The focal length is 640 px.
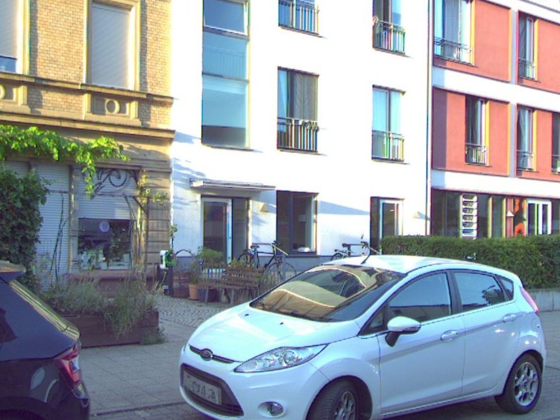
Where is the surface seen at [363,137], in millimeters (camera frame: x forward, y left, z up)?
(21418, -2639, 2260)

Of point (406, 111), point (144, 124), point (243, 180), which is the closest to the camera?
point (144, 124)

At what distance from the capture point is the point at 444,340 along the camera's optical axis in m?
5.77

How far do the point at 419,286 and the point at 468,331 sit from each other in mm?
598

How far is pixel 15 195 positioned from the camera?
7997 millimetres

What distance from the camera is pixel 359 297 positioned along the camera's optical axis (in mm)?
5959

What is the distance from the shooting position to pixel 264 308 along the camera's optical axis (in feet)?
18.6

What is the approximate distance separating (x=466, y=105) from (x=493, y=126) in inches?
54.7

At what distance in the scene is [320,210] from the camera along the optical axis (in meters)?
20.3

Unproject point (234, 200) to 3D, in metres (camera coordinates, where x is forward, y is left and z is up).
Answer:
(19.29, 1.41, 0.25)

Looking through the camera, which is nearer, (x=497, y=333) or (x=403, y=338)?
(x=403, y=338)

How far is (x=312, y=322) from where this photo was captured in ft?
16.8

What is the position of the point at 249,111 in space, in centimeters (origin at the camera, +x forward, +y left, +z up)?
(1864, 92, 271)

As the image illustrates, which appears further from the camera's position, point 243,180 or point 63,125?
point 243,180

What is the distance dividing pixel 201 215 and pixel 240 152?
3.33 m

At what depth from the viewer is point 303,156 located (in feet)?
65.0

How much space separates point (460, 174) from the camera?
24631 mm

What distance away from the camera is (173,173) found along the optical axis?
55.9 ft

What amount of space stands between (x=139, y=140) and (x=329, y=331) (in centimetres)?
1248

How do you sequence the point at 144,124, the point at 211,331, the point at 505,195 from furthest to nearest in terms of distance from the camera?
the point at 505,195 → the point at 144,124 → the point at 211,331

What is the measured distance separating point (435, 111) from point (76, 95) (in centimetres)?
1344

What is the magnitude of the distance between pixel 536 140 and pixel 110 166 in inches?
735

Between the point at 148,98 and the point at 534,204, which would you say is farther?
the point at 534,204
